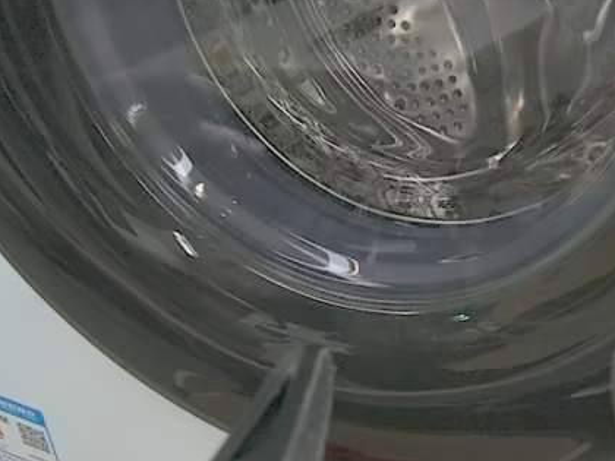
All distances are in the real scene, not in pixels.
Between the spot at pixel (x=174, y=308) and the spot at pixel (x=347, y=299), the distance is 10 centimetres.
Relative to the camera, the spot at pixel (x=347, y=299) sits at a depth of 38 centimetres.
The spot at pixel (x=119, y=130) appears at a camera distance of 41 centimetres.
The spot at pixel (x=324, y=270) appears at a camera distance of 39 centimetres.
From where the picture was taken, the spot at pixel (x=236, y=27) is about 40 centimetres away.
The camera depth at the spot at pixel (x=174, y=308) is 41 centimetres.
